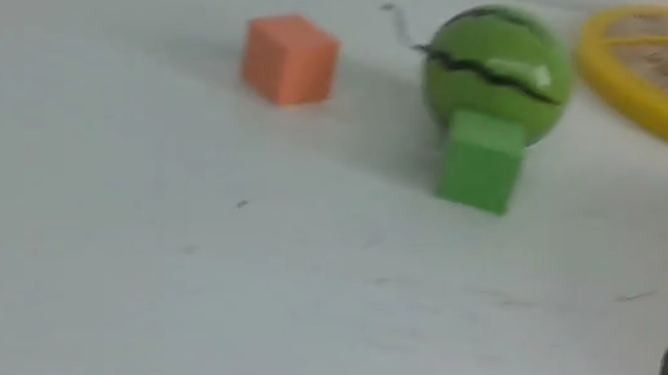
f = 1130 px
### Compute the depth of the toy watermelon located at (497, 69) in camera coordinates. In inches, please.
Around 21.8 inches

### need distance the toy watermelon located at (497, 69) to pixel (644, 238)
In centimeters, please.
Around 10.9 centimeters

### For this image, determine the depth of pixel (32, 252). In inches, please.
Around 17.1 inches

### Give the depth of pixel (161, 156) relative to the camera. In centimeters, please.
Around 51.9 centimeters

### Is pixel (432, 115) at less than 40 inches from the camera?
Yes

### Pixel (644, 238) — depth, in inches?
Around 22.1 inches

